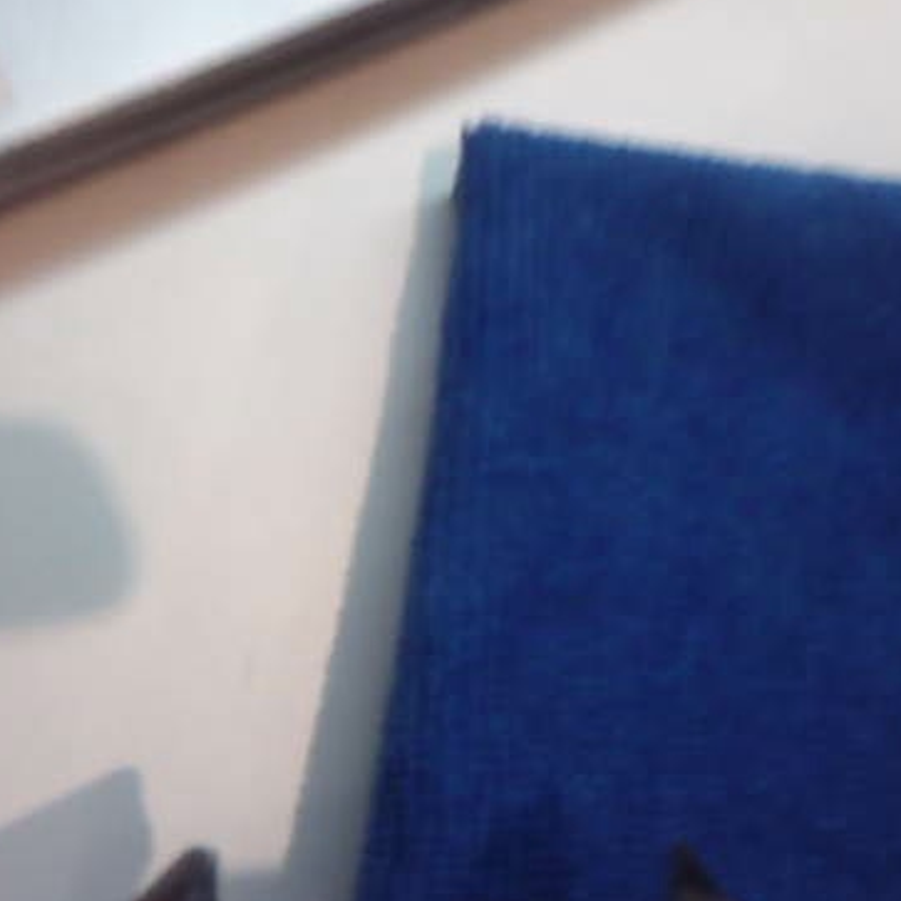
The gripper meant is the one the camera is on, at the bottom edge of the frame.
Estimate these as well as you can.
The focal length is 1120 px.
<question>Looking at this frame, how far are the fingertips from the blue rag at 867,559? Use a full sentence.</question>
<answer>The distance separating the blue rag at 867,559 from the fingertips is 85 mm.</answer>
